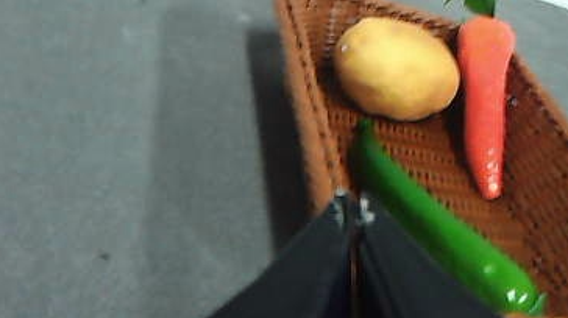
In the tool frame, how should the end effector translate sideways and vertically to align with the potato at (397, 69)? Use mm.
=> 26 millimetres right, 77 millimetres down
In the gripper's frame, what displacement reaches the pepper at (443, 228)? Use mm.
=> 43 millimetres right, 120 millimetres down, 191 millimetres forward
